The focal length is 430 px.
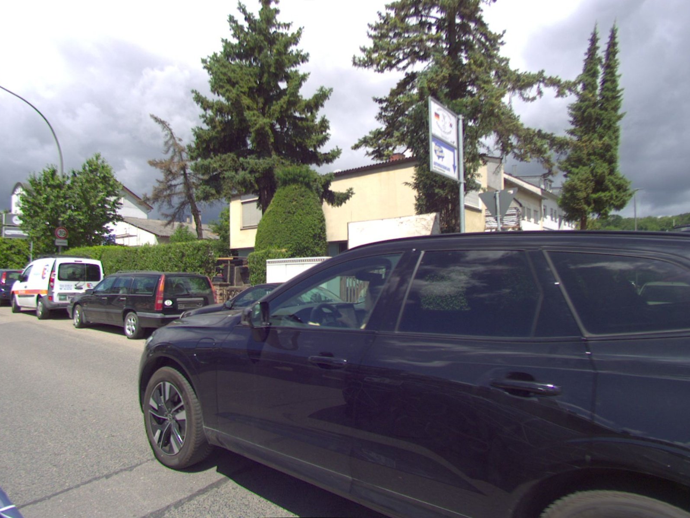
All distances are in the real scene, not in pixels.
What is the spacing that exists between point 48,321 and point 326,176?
994 centimetres

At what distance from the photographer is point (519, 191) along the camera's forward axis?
9.62 meters

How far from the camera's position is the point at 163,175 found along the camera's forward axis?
52.9ft

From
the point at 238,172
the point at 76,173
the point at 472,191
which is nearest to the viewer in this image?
the point at 472,191

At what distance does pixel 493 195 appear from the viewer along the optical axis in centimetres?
988

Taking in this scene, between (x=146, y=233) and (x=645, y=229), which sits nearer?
(x=645, y=229)

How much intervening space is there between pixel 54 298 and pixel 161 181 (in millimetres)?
6452

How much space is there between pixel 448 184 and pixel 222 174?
27.0 ft

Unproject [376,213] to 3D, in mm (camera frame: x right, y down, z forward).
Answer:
(1447, -2093, 20615)

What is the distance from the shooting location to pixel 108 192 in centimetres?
2132

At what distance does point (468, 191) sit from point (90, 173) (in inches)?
777

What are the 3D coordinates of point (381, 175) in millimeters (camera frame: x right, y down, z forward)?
(1677, -3851, 20542)

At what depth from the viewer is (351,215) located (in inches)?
846

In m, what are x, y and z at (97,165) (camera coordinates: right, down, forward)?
(-13.34, -4.92, 22.19)

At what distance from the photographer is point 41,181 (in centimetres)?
2060

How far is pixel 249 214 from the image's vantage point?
87.0 feet

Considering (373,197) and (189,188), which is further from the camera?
(373,197)

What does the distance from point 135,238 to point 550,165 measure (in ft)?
114

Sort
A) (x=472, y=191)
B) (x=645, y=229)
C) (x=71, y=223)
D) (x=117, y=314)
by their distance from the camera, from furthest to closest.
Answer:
(x=71, y=223) > (x=472, y=191) > (x=117, y=314) > (x=645, y=229)

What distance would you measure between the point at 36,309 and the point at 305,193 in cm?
861

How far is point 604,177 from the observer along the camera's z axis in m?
18.8

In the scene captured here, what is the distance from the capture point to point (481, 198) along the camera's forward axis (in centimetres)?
995

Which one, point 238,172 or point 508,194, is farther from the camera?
point 238,172
